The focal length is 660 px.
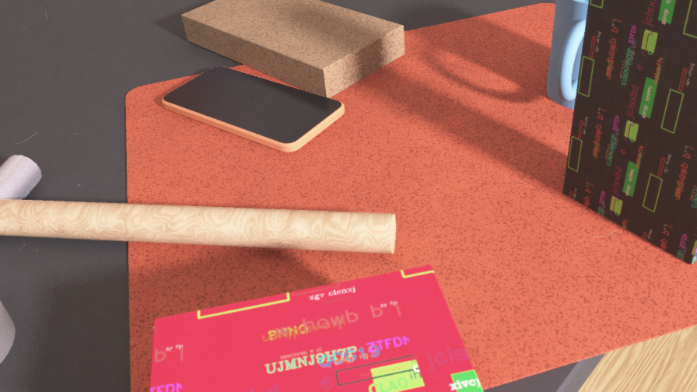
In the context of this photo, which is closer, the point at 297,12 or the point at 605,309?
the point at 605,309

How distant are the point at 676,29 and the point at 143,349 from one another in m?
0.324

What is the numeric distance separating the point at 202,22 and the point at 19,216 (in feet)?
0.950

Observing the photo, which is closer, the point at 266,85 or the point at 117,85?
the point at 266,85

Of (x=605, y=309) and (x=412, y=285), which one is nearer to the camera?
(x=412, y=285)

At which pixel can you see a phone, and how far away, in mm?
(254,107), 552 mm

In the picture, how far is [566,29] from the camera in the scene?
0.490m

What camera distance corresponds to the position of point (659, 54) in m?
0.338

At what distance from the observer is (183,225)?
417 mm

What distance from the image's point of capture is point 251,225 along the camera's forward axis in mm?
409

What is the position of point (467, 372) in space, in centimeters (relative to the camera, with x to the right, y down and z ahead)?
(4.7, 7.0, 26.1)

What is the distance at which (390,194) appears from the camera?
0.457 m

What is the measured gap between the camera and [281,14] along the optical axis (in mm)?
648

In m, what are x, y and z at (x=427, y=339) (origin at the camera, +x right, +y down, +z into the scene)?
(0.033, 0.060, 0.276)

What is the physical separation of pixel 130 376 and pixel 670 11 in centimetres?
33.3

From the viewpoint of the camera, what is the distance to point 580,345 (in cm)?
34.3

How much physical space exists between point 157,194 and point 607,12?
320mm

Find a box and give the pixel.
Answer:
(297,40)

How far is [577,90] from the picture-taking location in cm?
39.2
